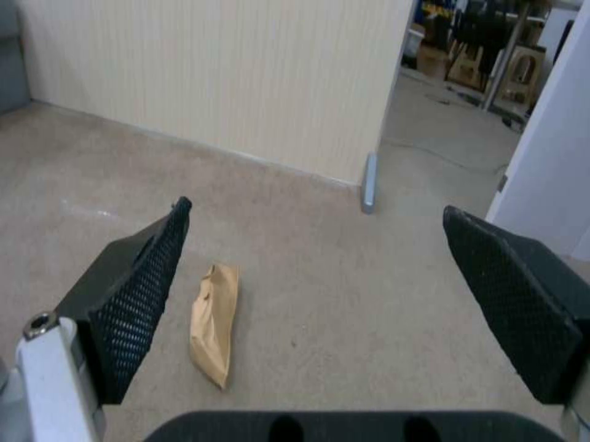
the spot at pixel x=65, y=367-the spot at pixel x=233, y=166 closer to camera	The spot at pixel x=65, y=367
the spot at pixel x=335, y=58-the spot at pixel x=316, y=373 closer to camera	The spot at pixel x=316, y=373
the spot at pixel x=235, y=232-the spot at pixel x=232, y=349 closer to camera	The spot at pixel x=232, y=349
